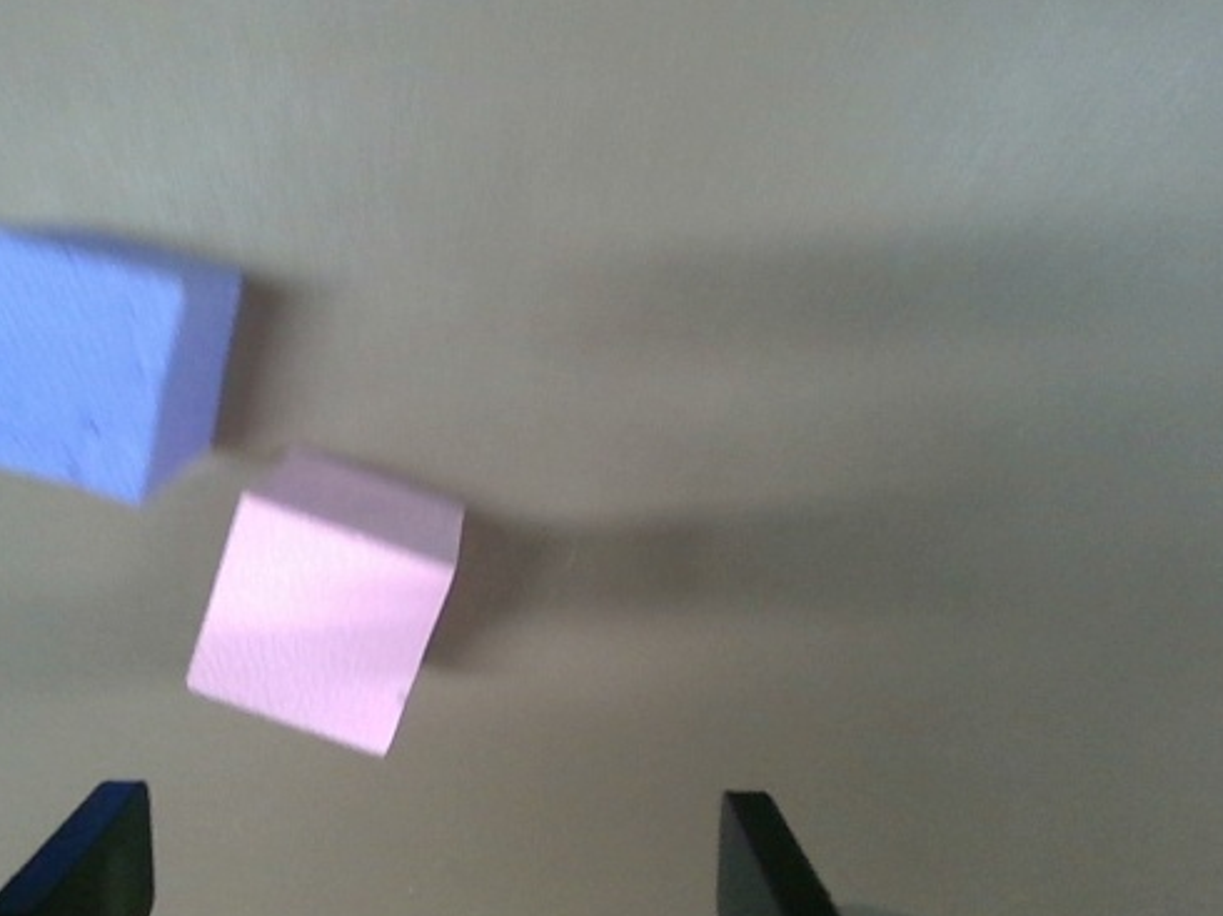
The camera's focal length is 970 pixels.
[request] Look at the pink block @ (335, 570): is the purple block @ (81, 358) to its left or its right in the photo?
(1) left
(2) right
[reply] 1
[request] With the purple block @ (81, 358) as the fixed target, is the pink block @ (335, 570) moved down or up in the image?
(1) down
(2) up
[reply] 2
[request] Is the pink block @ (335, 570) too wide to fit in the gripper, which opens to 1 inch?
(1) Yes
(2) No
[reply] 1
